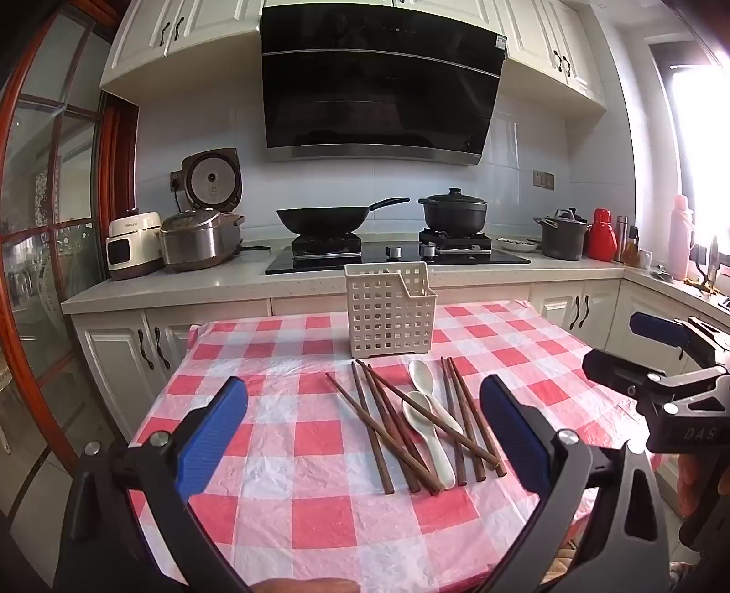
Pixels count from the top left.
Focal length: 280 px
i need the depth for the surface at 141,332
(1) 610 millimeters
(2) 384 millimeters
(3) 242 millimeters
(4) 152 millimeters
1
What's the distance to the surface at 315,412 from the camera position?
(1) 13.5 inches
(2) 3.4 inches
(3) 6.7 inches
1
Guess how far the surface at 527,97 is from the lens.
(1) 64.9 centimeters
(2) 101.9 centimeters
2
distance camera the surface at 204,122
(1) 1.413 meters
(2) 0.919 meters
2
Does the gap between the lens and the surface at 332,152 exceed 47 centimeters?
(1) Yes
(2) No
1
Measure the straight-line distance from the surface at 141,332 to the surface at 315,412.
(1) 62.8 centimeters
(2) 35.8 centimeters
1
